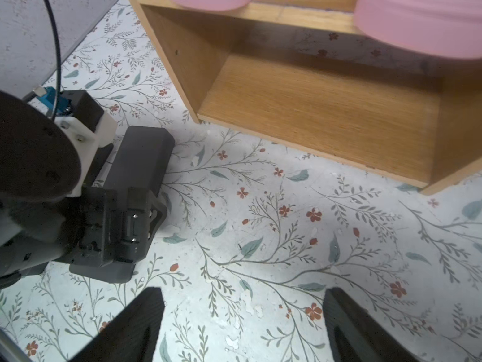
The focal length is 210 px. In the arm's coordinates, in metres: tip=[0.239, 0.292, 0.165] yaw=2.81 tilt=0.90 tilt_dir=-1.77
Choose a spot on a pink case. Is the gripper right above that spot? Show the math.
Pink case: pixel (456, 28)
Where the gripper would land: (265, 292)
Offset right in the picture ≈ 0.102 m
Offset up in the picture ≈ 0.106 m
Picture right, in the arm's axes = (cos(yaw), sin(yaw)) = (cos(2.81), sin(2.81)) = (-0.946, 0.326)
Picture up, in the arm's axes = (-sin(yaw), cos(yaw)) = (-0.326, -0.946)
Move = offset right × picture right + offset up × picture up = 0.102 × (-0.946, 0.326) + 0.106 × (-0.326, -0.946) = (-0.131, -0.067) m
New position = tip + move = (0.239, 0.292) + (-0.131, -0.067) = (0.108, 0.225) m
Length of the move = √((-0.131)² + (-0.067)²) = 0.147 m
Lined up (within 0.02 m)? 0.147 ≥ 0.02, so no
